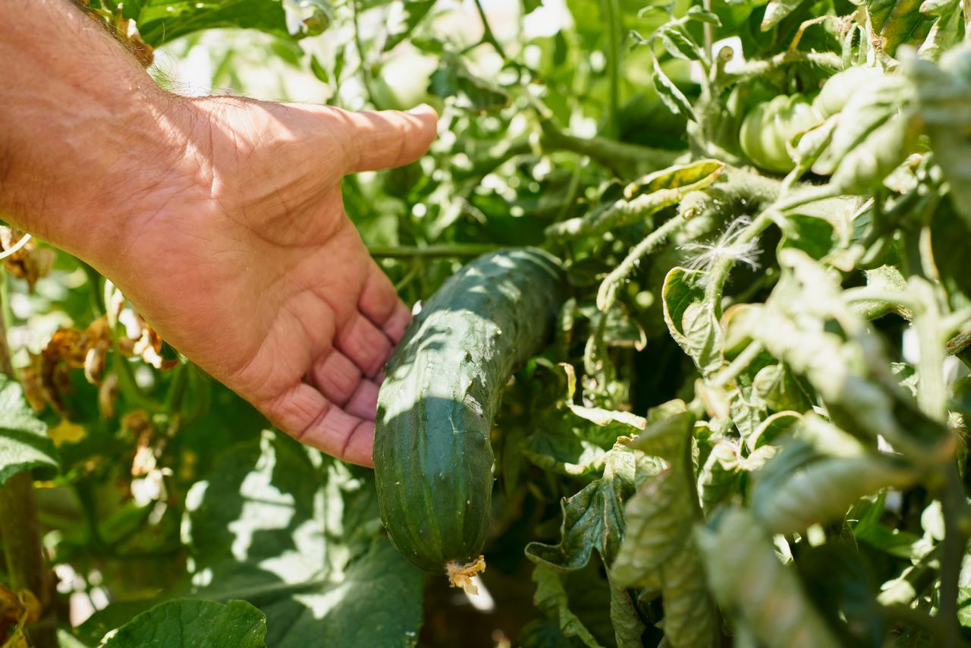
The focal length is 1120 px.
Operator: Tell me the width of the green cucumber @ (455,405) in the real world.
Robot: 5.4 cm.
